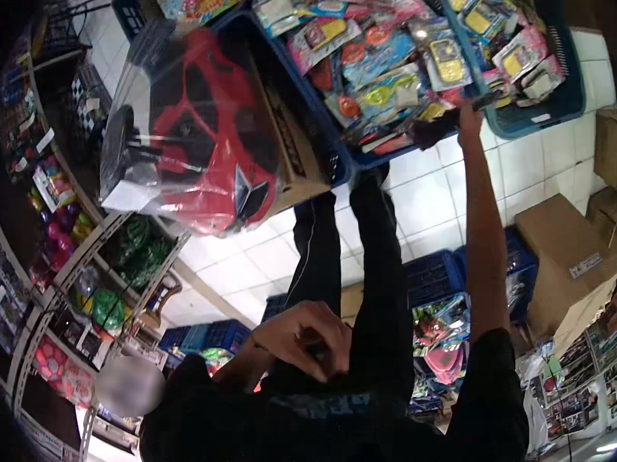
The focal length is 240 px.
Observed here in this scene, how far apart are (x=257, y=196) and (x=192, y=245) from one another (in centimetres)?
147.9

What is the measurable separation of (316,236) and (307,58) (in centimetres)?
48.4

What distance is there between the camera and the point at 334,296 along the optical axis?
0.590m

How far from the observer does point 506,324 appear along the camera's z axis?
21.0cm

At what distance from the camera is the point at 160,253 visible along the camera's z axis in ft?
3.692

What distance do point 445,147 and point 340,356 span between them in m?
1.053

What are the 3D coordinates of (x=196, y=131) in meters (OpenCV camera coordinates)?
(-0.206, -0.179, 0.370)

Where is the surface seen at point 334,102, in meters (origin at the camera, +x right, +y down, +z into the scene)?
(0.063, -0.344, 0.564)

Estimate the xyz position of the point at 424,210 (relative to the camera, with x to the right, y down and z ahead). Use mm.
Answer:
(577, -104, 1078)

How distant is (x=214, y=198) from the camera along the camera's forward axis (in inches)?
15.66

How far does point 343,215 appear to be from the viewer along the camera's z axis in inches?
49.80

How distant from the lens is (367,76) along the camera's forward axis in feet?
1.530

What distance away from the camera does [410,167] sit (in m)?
0.950

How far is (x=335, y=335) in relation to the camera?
197 mm

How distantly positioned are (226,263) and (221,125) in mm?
1354

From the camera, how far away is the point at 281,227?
131.5 cm
